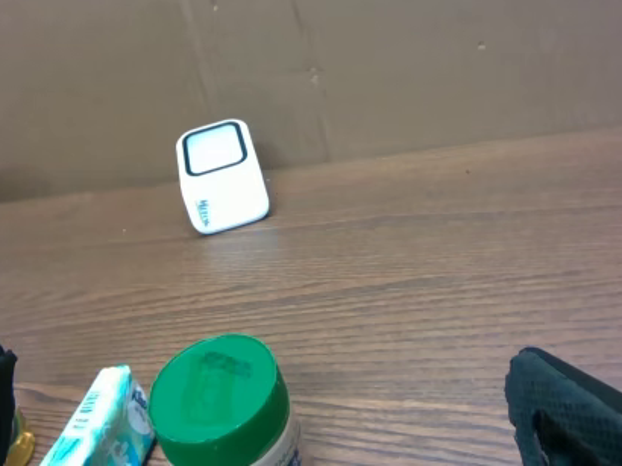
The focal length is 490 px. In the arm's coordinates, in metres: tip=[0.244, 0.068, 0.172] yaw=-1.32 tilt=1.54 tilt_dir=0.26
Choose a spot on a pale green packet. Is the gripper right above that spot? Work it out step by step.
Pale green packet: at (106, 434)
Where the gripper would land: below the image
Offset right in the image ≈ -0.134 m
Offset up in the image ≈ 0.115 m
Image right, in the arm's axes = (cos(yaw), sin(yaw)) = (cos(-1.32), sin(-1.32)) = (0.248, -0.969)
Image up, in the arm's axes = (-sin(yaw), cos(yaw)) = (0.969, 0.248)
Move = offset right * image right + offset up * image up = -0.134 * (0.248, -0.969) + 0.115 * (0.969, 0.248) = (0.078, 0.158) m
Goal = tip + move = (0.244, 0.068) + (0.078, 0.158) = (0.322, 0.226) m
Distance to move = sqrt(0.078^2 + 0.158^2) = 0.176 m
Lined up (within 0.02 m)? 0.176 >= 0.02, so no
